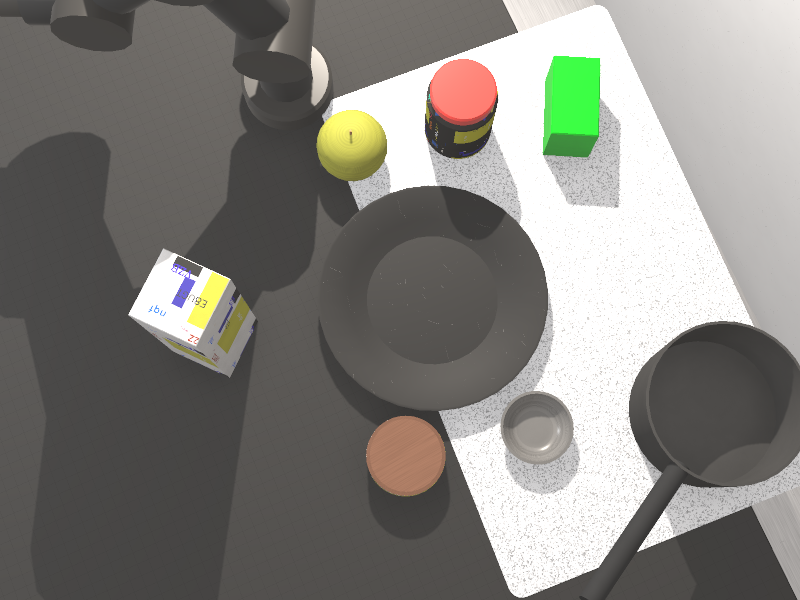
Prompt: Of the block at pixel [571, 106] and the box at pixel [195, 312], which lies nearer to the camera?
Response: The box.

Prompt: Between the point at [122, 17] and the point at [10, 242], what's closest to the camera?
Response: The point at [122, 17].

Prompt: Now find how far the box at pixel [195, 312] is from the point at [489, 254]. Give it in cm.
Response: 37.2 cm.

